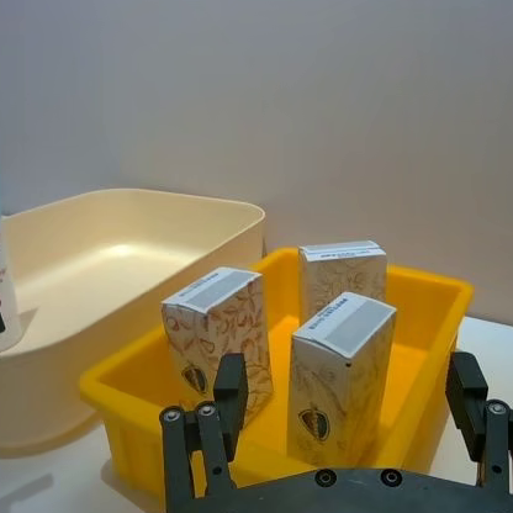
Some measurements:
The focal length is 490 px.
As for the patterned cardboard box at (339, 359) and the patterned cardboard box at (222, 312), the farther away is the patterned cardboard box at (222, 312).
